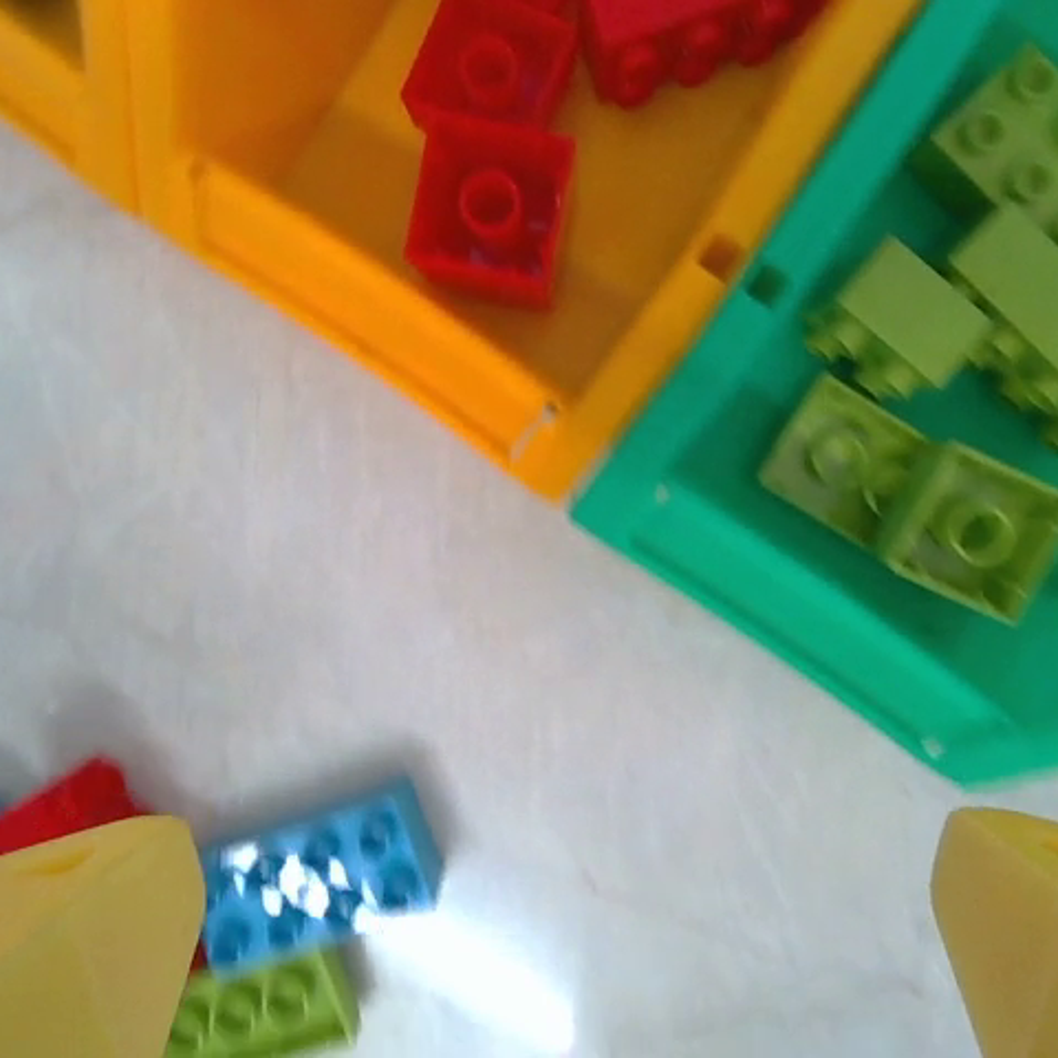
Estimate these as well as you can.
the depth at the small lime brick at (973,530)?
Approximately 200 millimeters.

Exceeds 90 millimeters in width: the small lime brick at (973,530)? (Y/N)
N.

What's the distance to the blue brick at (307,882) from the camera position?
Approximately 227 millimeters.

